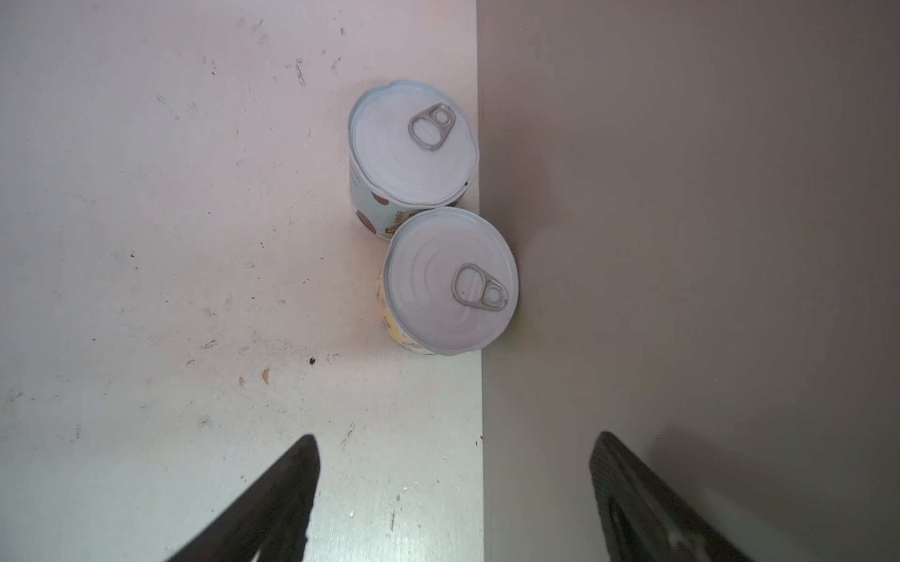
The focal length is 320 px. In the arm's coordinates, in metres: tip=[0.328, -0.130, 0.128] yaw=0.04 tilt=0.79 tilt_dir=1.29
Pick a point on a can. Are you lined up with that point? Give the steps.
Can: pixel (410, 137)
Going straight down, the gripper lands at: (394, 411)
Offset right in the picture ≈ -0.005 m, after correcting for the viewing angle (in raw pixels, the point is right of the landing spot)
Offset up in the picture ≈ 0.142 m
Picture right, in the arm's axes = (cos(yaw), sin(yaw)) = (cos(0.04), sin(0.04)) = (0.999, 0.040)
Picture up, in the arm's axes = (-sin(yaw), cos(yaw)) = (-0.040, 0.999)
Move = offset right × picture right + offset up × picture up = -0.005 × (0.999, 0.040) + 0.142 × (-0.040, 0.999) = (-0.011, 0.142) m
Target = tip + move = (0.328, -0.130) + (-0.011, 0.142) = (0.317, 0.012) m
Distance to move = √((-0.011)² + 0.142²) = 0.142 m
Lined up (within 0.02 m)? 0.142 ≥ 0.02, so no
